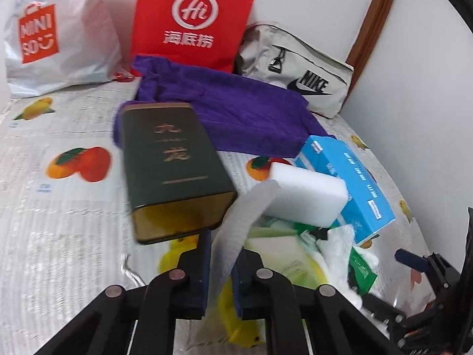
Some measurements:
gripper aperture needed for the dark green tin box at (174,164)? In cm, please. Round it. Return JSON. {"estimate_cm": 7}
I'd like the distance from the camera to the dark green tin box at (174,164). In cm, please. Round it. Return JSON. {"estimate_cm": 15}
